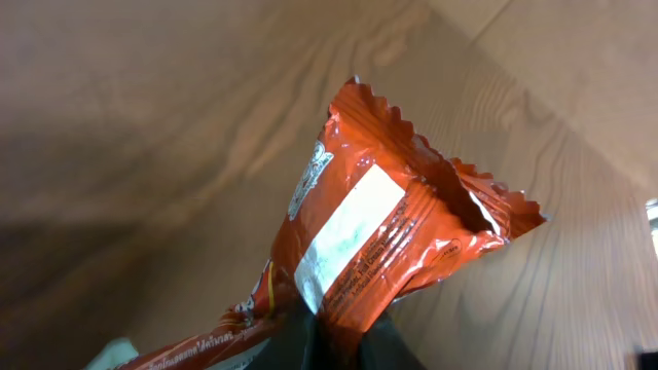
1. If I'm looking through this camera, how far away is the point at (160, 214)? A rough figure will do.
7in
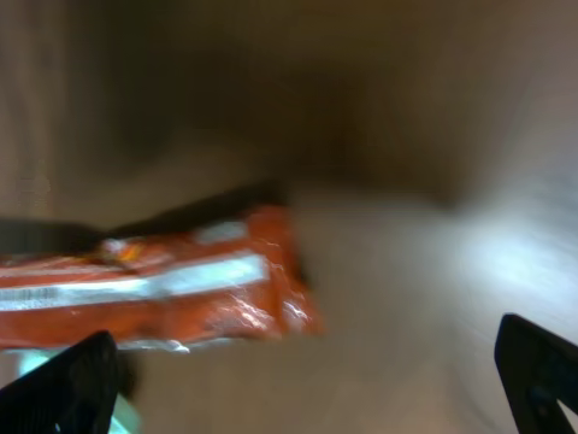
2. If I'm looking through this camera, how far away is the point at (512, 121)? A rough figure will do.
5in
